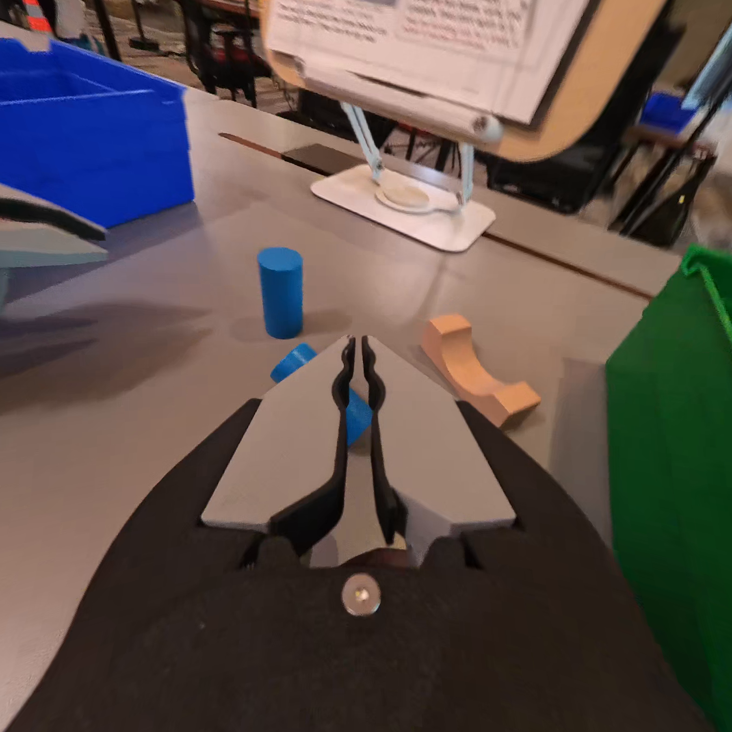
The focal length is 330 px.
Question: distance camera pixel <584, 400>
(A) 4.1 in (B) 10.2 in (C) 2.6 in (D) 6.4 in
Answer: B

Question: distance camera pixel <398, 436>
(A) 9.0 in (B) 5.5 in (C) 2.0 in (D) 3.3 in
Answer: D

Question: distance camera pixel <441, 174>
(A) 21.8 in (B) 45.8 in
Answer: A

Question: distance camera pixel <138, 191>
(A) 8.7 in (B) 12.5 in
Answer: B

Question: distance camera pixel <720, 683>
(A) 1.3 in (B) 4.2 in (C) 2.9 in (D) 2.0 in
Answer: B

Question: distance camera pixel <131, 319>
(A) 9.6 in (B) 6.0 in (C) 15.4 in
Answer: A

